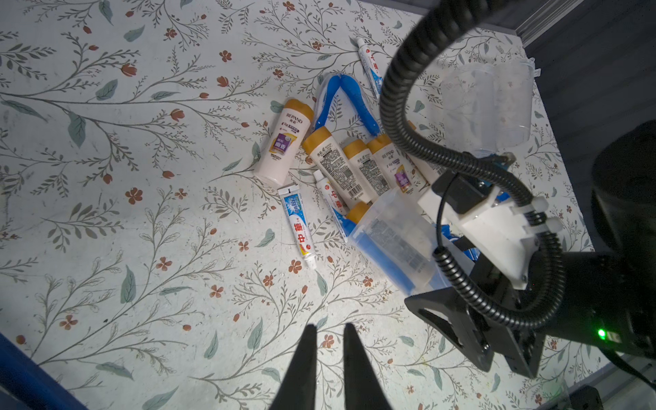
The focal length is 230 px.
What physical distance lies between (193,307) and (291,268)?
0.113 metres

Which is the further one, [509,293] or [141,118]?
[141,118]

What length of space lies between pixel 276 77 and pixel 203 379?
1.205ft

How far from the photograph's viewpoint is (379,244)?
9.23 inches

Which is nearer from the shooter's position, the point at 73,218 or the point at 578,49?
the point at 73,218

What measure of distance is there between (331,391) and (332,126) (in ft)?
1.088

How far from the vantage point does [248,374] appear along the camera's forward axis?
25.3 cm

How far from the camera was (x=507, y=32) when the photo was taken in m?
0.583

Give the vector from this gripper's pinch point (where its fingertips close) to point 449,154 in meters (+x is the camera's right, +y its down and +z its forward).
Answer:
(0.064, -0.075, 0.024)

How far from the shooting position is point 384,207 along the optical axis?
0.233 m

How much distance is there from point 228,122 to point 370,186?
20.9 centimetres

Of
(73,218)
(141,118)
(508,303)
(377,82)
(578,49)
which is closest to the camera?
(508,303)

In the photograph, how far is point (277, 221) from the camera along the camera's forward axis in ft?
0.977

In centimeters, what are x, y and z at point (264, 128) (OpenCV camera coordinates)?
(-8.6, -10.0, 32.0)

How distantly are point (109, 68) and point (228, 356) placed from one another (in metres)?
0.345

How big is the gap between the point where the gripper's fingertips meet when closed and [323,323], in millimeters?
213

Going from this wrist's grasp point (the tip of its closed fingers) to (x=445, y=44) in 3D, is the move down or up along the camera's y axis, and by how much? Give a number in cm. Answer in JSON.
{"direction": "up", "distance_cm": 9.5}

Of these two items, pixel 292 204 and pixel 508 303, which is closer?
pixel 508 303

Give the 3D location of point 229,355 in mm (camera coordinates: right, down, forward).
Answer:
(-107, 154, 251)

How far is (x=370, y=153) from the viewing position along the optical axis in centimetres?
33.9

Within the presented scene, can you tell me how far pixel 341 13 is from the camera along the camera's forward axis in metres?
0.409

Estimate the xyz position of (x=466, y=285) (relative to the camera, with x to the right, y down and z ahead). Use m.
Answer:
(0.077, 0.041, 0.126)

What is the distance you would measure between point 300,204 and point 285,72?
0.195m

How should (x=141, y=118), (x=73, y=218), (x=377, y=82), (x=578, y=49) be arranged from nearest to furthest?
(x=73, y=218)
(x=141, y=118)
(x=377, y=82)
(x=578, y=49)

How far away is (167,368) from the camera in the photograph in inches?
9.15

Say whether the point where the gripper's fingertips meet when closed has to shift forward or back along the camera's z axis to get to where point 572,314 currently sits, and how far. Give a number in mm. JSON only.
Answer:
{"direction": "forward", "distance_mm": 38}

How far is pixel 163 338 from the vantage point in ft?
0.776
